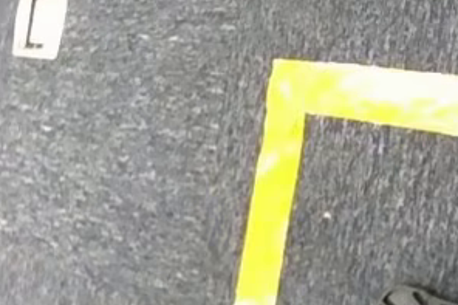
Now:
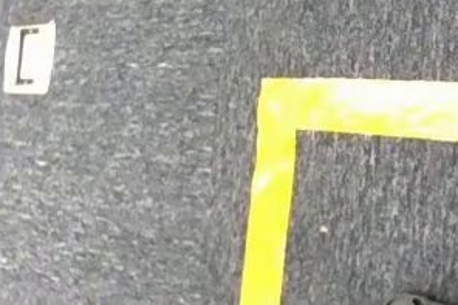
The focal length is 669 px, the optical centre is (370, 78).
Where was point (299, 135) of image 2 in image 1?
[308, 119]
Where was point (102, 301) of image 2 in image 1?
[100, 270]
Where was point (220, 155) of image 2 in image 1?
[227, 133]
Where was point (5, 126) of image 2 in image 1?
[12, 88]
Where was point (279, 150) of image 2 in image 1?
[286, 133]
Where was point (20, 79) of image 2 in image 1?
[30, 43]
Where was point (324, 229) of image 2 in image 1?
[327, 215]
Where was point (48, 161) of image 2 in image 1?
[54, 127]
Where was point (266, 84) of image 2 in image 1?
[278, 65]
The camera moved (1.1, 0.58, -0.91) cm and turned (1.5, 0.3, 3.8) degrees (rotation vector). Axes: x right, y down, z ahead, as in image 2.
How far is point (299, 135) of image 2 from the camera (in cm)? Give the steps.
In image 1: (308, 119)
Lens distortion: small
With the camera's turn undone = (308, 119) rotated by (-1.5, -0.3, -3.8) degrees = (308, 141)
Disparity in x = 308 - 299 = 9 px, too small to triangulate
Estimated depth ≈ 80.9 cm
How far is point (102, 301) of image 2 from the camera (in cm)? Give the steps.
In image 1: (100, 270)
Lens distortion: small
With the camera's turn undone = (100, 270) rotated by (-1.5, -0.3, -3.8) degrees = (108, 307)
Disparity in x = 108 - 102 = 6 px, too small to triangulate
Estimated depth ≈ 96.7 cm
